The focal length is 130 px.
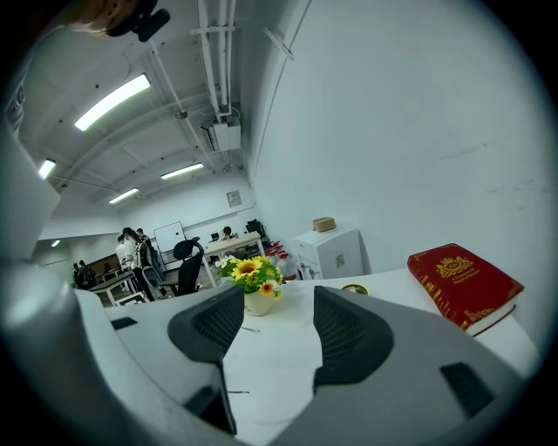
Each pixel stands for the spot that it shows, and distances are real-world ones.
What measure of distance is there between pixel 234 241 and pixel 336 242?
194.9 cm

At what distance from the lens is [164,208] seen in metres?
4.018

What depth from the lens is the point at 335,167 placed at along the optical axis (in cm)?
70.8

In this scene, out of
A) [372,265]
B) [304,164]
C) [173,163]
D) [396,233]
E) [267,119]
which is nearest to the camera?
[396,233]

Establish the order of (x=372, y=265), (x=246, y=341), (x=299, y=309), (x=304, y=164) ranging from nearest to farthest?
1. (x=246, y=341)
2. (x=299, y=309)
3. (x=372, y=265)
4. (x=304, y=164)

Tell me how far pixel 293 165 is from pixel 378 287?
3.834 feet

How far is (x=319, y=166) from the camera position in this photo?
0.846 metres

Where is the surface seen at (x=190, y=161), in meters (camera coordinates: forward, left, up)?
(3.425, 2.634, 1.810)

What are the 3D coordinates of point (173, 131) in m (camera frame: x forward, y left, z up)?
(2.220, 2.387, 2.068)

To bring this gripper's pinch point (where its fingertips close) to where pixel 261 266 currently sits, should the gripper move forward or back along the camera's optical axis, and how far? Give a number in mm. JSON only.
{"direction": "forward", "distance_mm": 261}

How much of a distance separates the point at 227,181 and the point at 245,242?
3.551 m

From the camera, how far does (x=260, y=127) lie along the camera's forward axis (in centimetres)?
180.5

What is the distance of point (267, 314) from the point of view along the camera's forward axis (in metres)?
0.335

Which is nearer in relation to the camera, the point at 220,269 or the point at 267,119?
the point at 220,269

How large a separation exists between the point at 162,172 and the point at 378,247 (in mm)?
5030

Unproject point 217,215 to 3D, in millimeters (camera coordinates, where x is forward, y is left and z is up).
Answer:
(4648, 2191, 190)

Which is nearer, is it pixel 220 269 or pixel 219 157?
pixel 220 269

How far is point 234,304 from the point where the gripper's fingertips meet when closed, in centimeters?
3.5

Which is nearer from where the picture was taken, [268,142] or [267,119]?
[267,119]

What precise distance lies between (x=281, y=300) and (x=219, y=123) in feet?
9.527

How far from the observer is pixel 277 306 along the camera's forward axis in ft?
1.194

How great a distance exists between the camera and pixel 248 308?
1.119 ft

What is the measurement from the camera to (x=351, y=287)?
0.947 ft

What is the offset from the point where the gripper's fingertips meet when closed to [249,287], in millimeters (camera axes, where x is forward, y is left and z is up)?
(234, 68, -131)

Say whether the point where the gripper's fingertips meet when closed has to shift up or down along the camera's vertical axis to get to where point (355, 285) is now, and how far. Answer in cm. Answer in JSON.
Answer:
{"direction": "down", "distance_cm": 11.3}

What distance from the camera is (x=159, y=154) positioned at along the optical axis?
2716mm

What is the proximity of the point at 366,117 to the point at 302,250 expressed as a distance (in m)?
0.732
